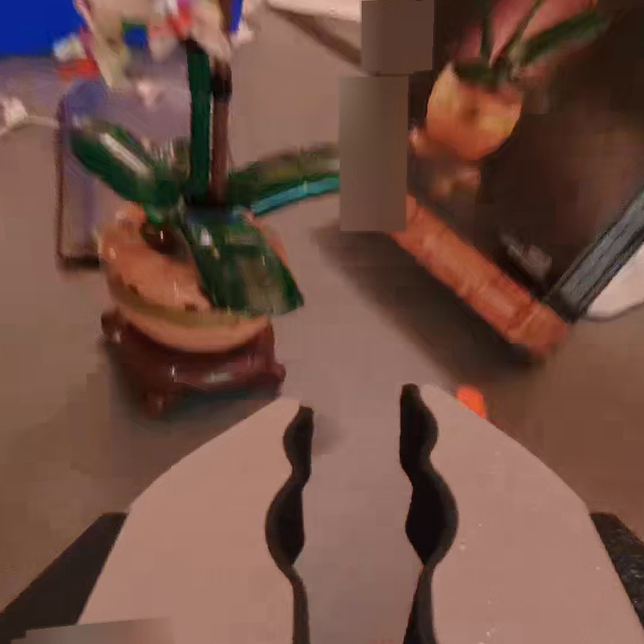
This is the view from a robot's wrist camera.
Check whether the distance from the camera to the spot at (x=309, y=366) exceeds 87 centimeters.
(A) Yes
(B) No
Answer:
B
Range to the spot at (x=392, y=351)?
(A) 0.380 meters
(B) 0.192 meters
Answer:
A
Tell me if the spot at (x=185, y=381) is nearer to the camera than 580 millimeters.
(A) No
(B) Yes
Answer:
B
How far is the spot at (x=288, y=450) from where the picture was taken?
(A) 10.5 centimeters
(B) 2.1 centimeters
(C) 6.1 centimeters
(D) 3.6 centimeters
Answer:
A
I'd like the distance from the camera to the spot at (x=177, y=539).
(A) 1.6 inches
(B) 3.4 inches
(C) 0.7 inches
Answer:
B
